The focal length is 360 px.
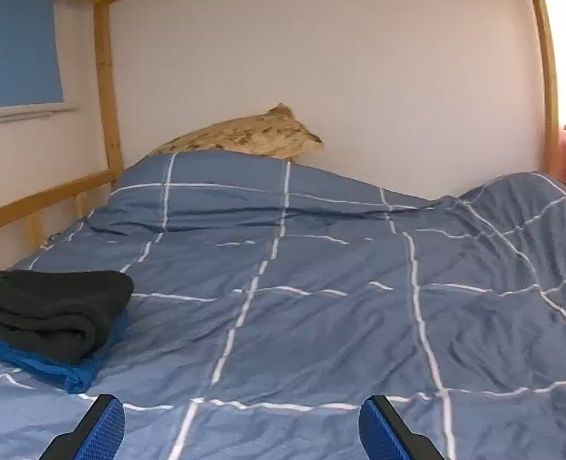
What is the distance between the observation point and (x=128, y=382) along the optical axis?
16.78 inches

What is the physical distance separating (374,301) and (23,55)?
141.6 centimetres

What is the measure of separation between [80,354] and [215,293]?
0.965ft

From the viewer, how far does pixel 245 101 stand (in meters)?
1.360

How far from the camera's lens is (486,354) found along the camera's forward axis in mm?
468

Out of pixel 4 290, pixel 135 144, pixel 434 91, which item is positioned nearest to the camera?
pixel 4 290

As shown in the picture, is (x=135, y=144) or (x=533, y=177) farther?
(x=135, y=144)

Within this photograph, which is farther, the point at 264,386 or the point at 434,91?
the point at 434,91

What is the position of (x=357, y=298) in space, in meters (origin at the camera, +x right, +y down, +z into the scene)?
(0.135, 0.120, 0.627)

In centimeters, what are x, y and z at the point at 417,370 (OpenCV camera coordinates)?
(19.6, 18.9, 45.0)

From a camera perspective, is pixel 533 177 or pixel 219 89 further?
pixel 219 89

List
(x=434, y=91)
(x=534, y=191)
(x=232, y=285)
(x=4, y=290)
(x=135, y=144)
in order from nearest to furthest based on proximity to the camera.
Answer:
(x=4, y=290) → (x=232, y=285) → (x=534, y=191) → (x=434, y=91) → (x=135, y=144)

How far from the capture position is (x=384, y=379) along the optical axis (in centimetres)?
44.0

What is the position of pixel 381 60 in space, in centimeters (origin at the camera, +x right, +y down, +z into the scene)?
(39.1, -67.1, 124.5)

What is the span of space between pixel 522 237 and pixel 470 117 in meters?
0.605

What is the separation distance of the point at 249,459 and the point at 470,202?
1.178 metres

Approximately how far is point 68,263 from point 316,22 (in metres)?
1.229

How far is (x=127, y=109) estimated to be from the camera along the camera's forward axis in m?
1.439

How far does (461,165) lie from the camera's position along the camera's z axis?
1278mm

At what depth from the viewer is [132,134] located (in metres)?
1.469

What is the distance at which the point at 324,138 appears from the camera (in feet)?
4.428

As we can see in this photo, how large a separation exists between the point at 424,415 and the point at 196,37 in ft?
4.910

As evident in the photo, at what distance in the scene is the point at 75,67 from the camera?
4.137 ft
